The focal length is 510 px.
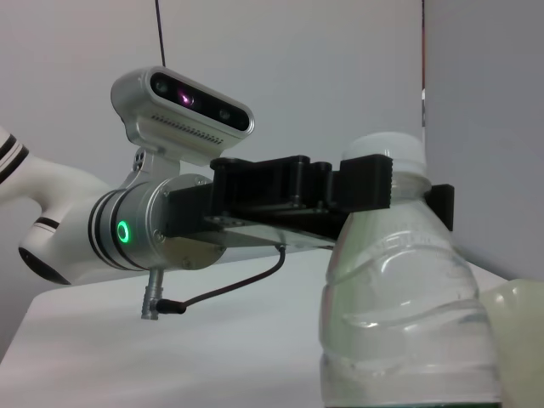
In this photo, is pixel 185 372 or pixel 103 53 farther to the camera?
pixel 103 53

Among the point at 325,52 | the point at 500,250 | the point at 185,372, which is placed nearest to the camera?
the point at 185,372

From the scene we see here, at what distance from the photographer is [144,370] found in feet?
1.630

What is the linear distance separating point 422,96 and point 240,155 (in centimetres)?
30.5

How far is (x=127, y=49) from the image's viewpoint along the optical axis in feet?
2.349

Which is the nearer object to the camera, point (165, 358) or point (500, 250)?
point (165, 358)

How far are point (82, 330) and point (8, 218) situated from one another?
235 millimetres

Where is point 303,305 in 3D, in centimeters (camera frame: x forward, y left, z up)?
(62.3, -3.1, -12.2)

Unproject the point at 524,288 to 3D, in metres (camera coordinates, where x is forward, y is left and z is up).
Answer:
(0.490, -0.232, -0.079)

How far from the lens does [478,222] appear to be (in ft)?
2.373

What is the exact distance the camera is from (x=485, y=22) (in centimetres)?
65.2

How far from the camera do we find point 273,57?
0.761 m

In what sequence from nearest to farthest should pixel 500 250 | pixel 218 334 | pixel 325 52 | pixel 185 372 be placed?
pixel 185 372, pixel 218 334, pixel 500 250, pixel 325 52

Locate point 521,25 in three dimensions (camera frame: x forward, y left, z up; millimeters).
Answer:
(591, -277, 204)

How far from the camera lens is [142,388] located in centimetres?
46.7

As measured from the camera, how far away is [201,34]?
0.733 meters

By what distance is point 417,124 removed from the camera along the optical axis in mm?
832

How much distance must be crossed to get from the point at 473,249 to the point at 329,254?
212mm

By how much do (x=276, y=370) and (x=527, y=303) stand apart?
24.2 centimetres

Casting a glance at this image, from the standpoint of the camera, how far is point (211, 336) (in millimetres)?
558

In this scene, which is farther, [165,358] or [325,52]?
[325,52]

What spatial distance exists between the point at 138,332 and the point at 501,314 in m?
0.376

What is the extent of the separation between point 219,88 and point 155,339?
374 mm
